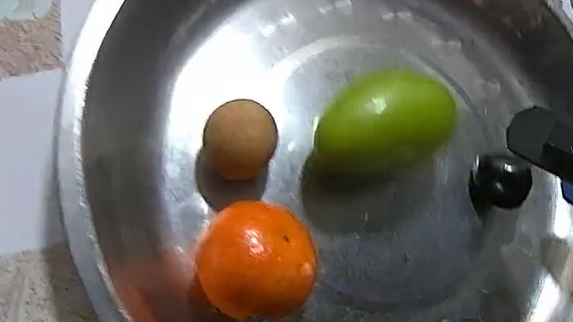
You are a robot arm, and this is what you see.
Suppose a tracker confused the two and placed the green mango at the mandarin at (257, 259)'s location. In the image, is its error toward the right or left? left
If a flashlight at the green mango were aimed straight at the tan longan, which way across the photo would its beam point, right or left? left
